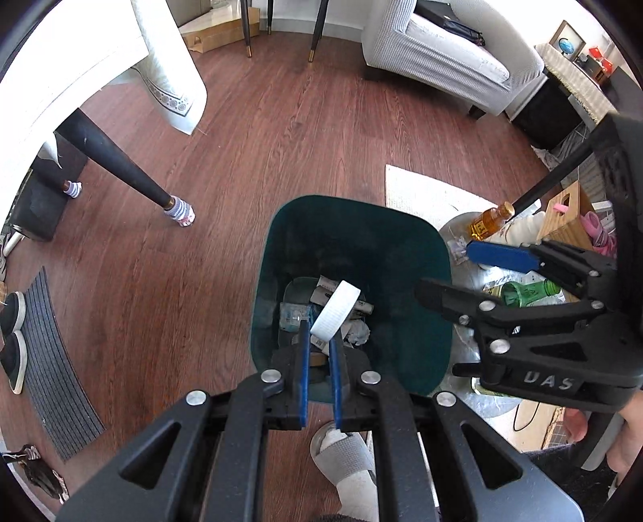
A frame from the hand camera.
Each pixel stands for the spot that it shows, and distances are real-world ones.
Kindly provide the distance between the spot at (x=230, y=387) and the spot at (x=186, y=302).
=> 21 cm
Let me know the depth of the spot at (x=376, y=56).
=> 67 cm
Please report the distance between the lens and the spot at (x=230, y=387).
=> 44 cm
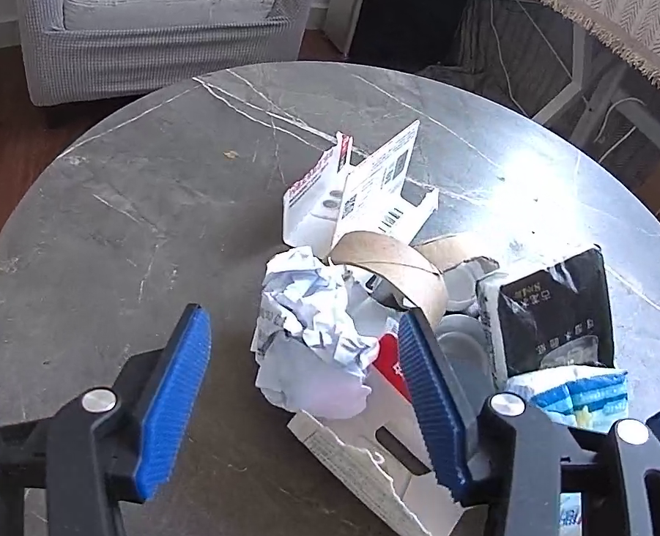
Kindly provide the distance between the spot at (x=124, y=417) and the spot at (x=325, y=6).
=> 175 cm
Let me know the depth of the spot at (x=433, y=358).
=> 10 cm
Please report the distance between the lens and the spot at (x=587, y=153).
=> 108 cm
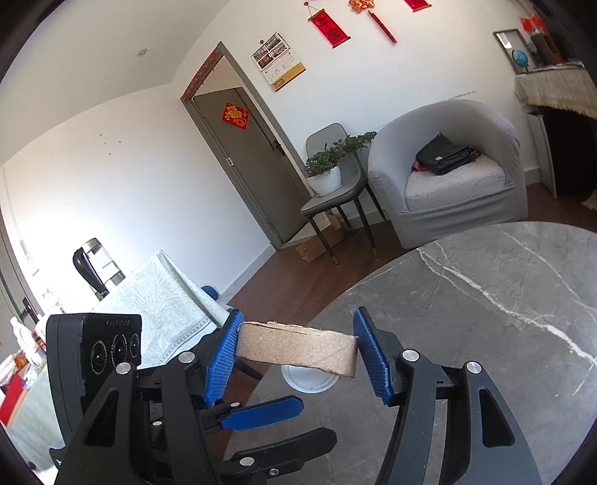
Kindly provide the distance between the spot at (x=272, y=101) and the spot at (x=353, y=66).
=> 70 cm
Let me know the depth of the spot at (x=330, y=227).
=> 190 cm
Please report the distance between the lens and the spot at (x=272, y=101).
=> 151 cm
